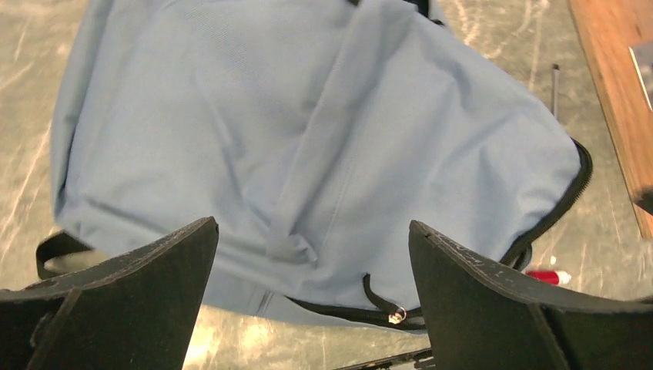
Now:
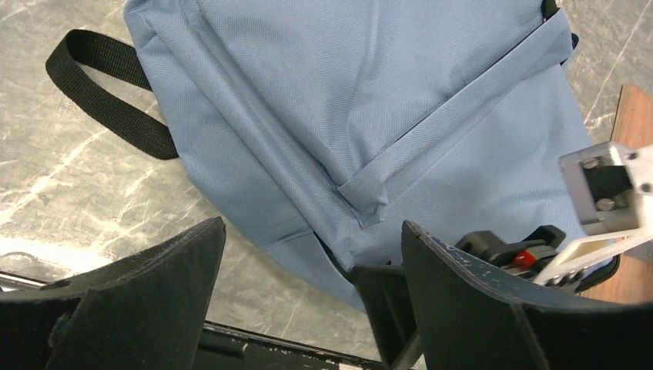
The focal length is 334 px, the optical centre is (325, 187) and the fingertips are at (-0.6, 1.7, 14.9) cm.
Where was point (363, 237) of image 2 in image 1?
[319, 273]
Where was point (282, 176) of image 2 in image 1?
[223, 267]
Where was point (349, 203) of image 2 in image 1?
[282, 259]
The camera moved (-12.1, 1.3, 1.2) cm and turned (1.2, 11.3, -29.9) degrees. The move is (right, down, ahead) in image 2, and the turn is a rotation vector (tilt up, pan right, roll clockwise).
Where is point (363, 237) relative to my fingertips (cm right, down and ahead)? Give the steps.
Match in image 1: (319, 273)
Lens distortion: small
Corrected for the turn = (319, 273) rotated by (-1.2, -11.3, 29.9) degrees = (209, 251)
Parallax in x = 209 − 363 = -154 px
Pixels from centre = 209 − 325 = -116 px
Depth = (focal length × move right − pixels from centre × move ahead) ÷ parallax = (334 × (-12.1) − (-116) × 1.2) ÷ (-154) = (-4041.4 − (-139.2)) ÷ (-154) = -3902.2 ÷ (-154) = 25.3 cm
Right of the camera = (x − centre x) × depth ÷ focal length = (363 − 325) × 25.3 ÷ 334 = 2.9 cm
Down from the camera = (y − centre y) × depth ÷ focal length = (237 − 187) × 25.3 ÷ 334 = 3.8 cm
Offset = (right, down, depth) − fingertips = (2.9, 3.8, 25.3) − (-0.6, 1.7, 14.9) = (3.5, 2.1, 10.4) cm
Between the fingers? no
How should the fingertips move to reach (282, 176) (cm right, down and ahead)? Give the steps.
Match in image 1: (223, 267)
Lens distortion: small
Corrected for the turn = (223, 267) rotated by (-1.2, -11.3, 29.9) degrees = (116, 196)
Parallax in x = 116 − 282 = -166 px
Pixels from centre = 116 − 325 = -209 px
Depth = (focal length × move right − pixels from centre × move ahead) ÷ parallax = (334 × (-12.1) − (-209) × 1.2) ÷ (-166) = (-4041.4 − (-250.8)) ÷ (-166) = -3790.6 ÷ (-166) = 22.8 cm
Right of the camera = (x − centre x) × depth ÷ focal length = (282 − 325) × 22.8 ÷ 334 = -2.9 cm
Down from the camera = (y − centre y) × depth ÷ focal length = (176 − 187) × 22.8 ÷ 334 = -0.8 cm
Offset = (right, down, depth) − fingertips = (-2.9, -0.8, 22.8) − (-0.6, 1.7, 14.9) = (-2.3, -2.5, 7.9) cm
Between the fingers? no
